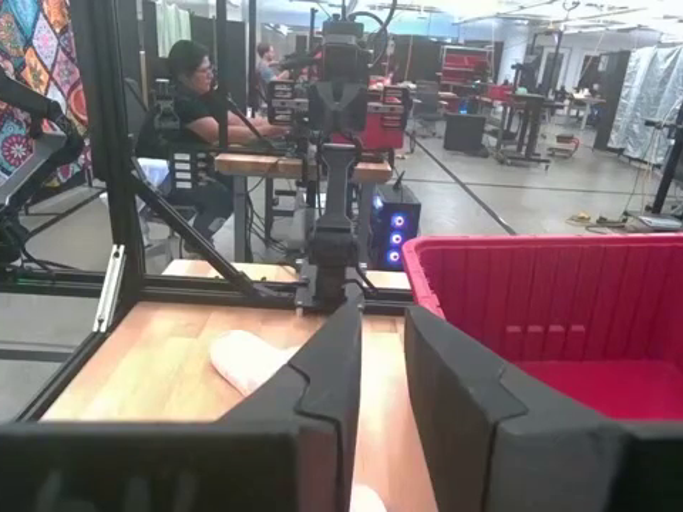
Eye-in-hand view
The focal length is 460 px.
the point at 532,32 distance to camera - 5.3m
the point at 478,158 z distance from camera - 5.7m
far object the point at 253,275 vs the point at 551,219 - the point at 551,219
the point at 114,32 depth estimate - 0.7m
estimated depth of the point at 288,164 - 2.0m
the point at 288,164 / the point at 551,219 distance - 2.8m
